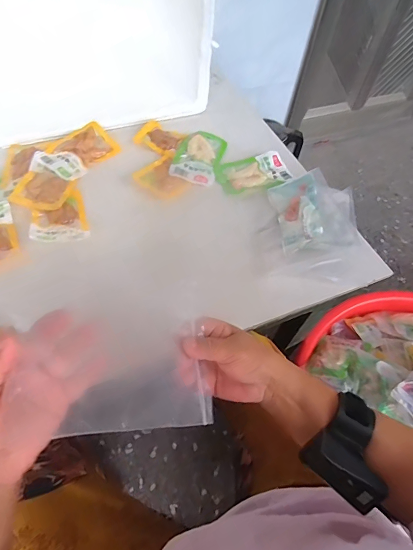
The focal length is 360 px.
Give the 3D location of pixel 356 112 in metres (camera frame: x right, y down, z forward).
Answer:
(0.619, -0.668, 1.479)

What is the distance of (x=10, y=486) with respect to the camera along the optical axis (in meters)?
0.23

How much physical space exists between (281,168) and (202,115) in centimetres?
24.9

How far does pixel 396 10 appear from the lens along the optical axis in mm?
1215

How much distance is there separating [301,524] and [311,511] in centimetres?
3.5

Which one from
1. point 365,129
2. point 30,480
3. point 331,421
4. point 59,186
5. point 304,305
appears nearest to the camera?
point 331,421

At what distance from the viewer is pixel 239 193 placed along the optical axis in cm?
62.7

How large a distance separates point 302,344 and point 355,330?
14.0 centimetres

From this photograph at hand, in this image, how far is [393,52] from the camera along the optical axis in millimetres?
1336

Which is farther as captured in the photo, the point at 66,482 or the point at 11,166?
the point at 11,166

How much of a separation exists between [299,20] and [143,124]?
70.3 centimetres

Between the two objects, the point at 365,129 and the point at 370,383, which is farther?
the point at 365,129

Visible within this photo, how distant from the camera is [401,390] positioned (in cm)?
66.9

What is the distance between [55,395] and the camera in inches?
10.41

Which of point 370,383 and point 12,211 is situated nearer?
point 12,211

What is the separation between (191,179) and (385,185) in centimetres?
111.1

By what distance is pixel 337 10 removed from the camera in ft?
3.65

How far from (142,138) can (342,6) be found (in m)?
0.89

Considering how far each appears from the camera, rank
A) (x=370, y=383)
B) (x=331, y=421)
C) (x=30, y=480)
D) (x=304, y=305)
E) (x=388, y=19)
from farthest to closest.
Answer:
(x=388, y=19) > (x=370, y=383) > (x=304, y=305) > (x=30, y=480) > (x=331, y=421)

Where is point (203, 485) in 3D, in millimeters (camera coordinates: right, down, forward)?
(-6, 462, 789)

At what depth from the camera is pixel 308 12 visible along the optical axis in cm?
105.3

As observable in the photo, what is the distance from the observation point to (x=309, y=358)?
2.523ft

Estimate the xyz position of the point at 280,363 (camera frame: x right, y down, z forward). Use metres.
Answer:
(0.072, 0.086, 0.348)
